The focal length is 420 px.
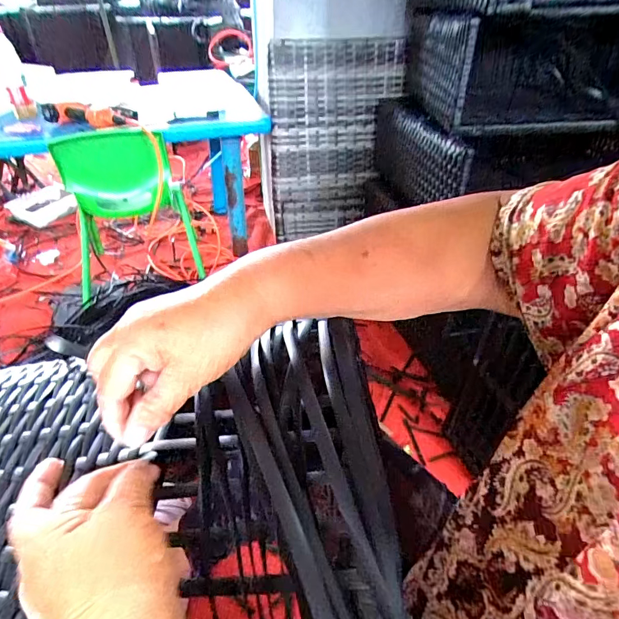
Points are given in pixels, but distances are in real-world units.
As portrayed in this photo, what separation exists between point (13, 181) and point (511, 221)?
2.15 m

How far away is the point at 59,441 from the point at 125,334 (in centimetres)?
13.8

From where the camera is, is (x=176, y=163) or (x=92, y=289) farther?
(x=176, y=163)

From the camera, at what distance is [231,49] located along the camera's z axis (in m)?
2.16

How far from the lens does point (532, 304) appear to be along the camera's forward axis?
0.30m

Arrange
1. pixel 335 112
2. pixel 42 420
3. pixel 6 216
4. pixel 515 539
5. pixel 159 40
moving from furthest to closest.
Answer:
pixel 159 40 → pixel 6 216 → pixel 335 112 → pixel 42 420 → pixel 515 539

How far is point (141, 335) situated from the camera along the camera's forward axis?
0.769 feet

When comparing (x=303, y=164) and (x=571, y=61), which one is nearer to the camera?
(x=571, y=61)

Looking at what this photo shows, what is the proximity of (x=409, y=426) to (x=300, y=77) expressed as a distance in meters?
0.93

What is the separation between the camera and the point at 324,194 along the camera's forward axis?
1255mm

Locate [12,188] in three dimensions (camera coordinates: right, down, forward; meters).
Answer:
(-1.335, -0.543, 1.795)

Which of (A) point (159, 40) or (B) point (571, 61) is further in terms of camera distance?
(A) point (159, 40)

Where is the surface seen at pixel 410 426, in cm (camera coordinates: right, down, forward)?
(22.4, 26.1, 94.0)

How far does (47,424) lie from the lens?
321 mm

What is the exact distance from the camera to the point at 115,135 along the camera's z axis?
100.8 cm

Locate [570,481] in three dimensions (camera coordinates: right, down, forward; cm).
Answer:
(13.0, 8.6, 21.6)

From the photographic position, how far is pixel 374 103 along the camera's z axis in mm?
1171

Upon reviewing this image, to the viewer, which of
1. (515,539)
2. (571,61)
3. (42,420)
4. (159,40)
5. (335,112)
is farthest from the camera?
(159,40)

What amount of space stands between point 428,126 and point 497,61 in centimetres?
17.5

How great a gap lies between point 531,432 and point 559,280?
0.328 feet

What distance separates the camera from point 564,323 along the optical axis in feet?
0.93

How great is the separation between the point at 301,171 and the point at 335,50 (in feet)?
1.07

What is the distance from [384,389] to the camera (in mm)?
1031
